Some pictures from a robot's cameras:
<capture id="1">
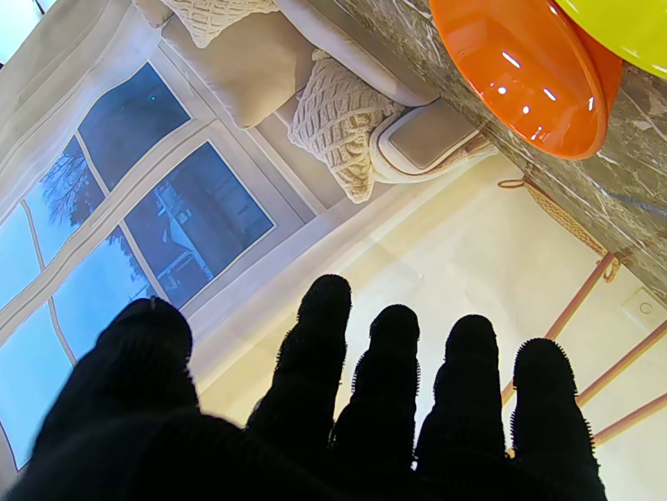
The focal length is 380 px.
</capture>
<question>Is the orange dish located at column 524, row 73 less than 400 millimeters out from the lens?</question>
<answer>yes</answer>
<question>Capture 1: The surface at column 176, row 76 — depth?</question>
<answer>722 millimeters</answer>
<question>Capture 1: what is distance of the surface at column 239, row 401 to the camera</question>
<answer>515 millimeters</answer>
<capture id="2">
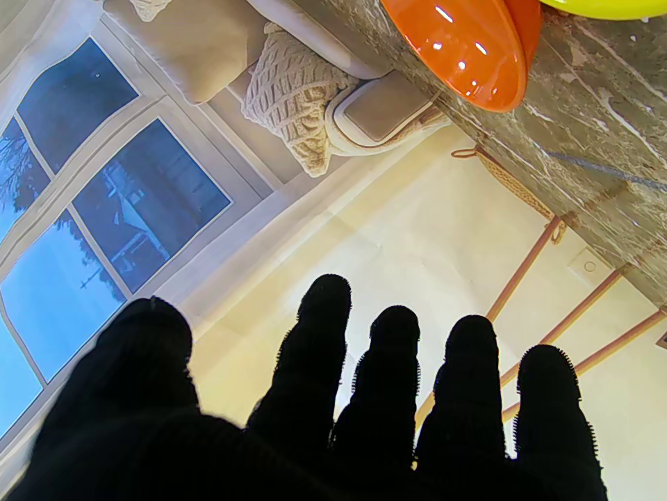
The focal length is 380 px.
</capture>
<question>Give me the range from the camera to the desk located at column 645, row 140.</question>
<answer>240 millimeters</answer>
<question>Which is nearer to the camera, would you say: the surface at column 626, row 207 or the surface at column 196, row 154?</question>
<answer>the surface at column 626, row 207</answer>
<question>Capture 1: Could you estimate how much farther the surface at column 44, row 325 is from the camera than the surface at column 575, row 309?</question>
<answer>239 millimeters</answer>
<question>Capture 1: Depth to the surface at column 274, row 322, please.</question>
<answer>530 millimeters</answer>
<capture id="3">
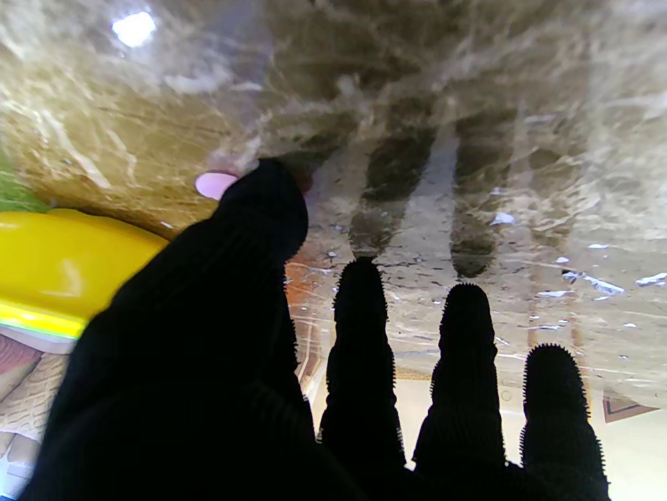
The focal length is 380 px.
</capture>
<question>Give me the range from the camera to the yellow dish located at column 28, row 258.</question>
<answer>129 millimeters</answer>
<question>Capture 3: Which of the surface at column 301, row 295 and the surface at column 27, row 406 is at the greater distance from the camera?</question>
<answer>the surface at column 27, row 406</answer>
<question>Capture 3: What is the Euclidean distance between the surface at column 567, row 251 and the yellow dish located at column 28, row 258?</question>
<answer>175 millimeters</answer>
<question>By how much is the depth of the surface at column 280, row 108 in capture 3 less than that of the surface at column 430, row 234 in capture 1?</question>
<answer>431 millimeters</answer>
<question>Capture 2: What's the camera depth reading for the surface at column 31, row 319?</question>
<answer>622 millimeters</answer>
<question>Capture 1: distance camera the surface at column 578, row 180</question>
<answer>379 millimeters</answer>
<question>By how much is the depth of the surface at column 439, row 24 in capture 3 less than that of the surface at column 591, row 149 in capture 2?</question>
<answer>241 millimeters</answer>
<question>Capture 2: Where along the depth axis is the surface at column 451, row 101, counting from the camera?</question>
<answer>467 millimeters</answer>
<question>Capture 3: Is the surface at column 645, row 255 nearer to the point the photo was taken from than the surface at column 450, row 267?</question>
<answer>yes</answer>
